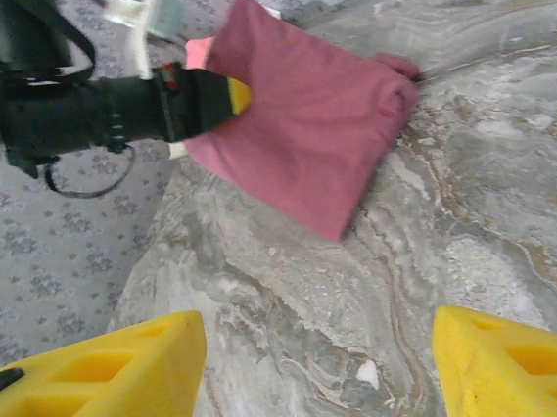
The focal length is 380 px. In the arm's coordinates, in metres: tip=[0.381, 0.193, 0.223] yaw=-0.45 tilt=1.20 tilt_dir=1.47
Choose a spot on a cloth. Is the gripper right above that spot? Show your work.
Cloth: at (329, 108)
Spot straight below the gripper: (550, 396)
Gap right in the picture ≈ -0.100 m
Gap up in the picture ≈ 0.258 m
Picture right, in the arm's axes = (cos(yaw), sin(yaw)) = (cos(-0.45), sin(-0.45)) = (0.900, -0.435)
Picture up, in the arm's axes = (-sin(yaw), cos(yaw)) = (0.435, 0.900)
Move = gap right × picture right + gap up × picture up = -0.100 × (0.900, -0.435) + 0.258 × (0.435, 0.900) = (0.022, 0.276) m
New position = tip + move = (0.381, 0.193) + (0.022, 0.276) = (0.403, 0.469) m
Length of the move = √(0.022² + 0.276²) = 0.277 m
Lined up (within 0.02 m)? 0.277 ≥ 0.02, so no
